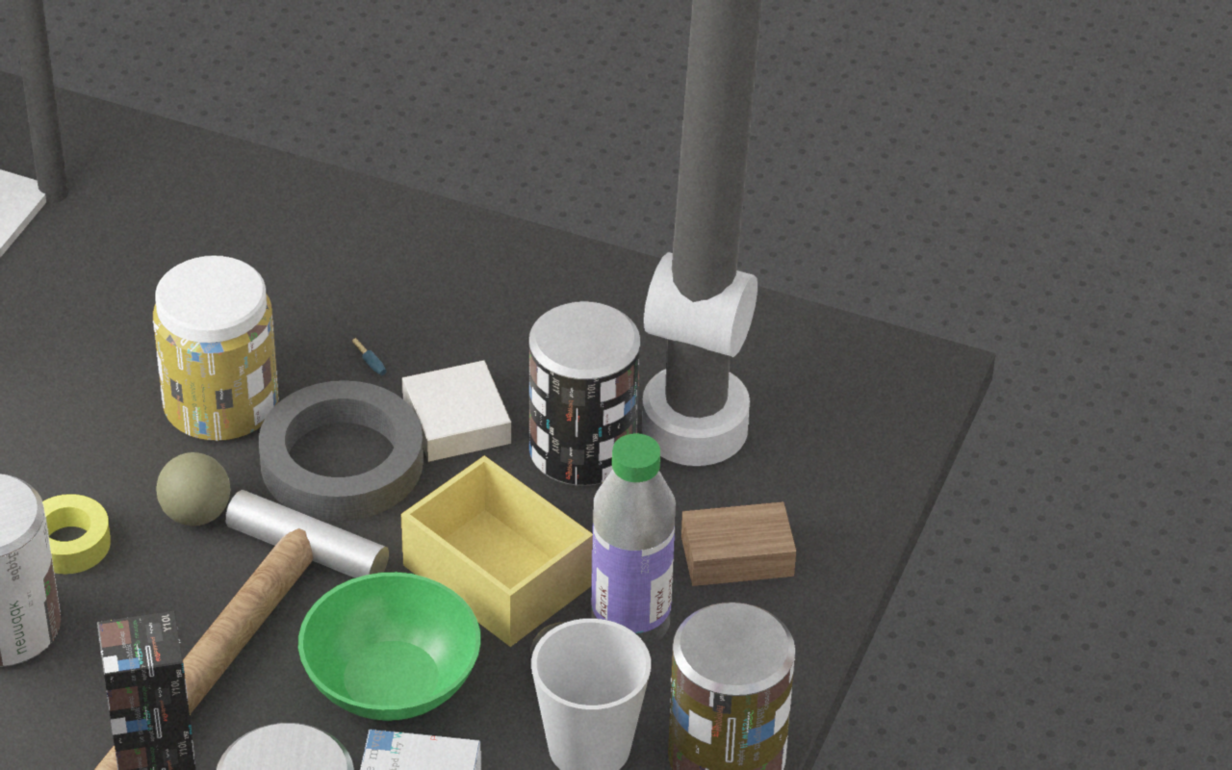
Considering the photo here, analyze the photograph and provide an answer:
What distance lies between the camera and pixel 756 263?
10.862 feet

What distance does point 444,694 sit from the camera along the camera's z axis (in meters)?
1.998

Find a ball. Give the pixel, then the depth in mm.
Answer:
[192, 489], 2118 mm

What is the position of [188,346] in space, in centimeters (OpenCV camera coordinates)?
(-28.7, -2.6, 214.6)

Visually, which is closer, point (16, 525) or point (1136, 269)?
point (16, 525)

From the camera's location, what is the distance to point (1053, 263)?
10.890 feet

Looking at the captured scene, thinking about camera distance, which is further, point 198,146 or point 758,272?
point 758,272

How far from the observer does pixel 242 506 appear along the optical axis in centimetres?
213.1

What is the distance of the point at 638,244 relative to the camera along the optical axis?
3328 mm

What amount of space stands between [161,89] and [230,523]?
1440 millimetres

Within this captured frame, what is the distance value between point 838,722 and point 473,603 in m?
0.853

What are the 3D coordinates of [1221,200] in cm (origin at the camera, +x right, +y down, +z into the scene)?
(64.3, -19.5, 339.5)

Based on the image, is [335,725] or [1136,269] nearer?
[335,725]

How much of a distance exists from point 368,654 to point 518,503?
0.147 metres

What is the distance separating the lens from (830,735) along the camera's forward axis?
2.861 meters

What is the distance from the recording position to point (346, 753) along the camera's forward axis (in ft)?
6.474

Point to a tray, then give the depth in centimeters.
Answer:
(499, 549), 213.8 centimeters

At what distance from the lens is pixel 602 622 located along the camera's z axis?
6.527 feet

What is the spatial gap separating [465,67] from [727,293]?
1470 mm
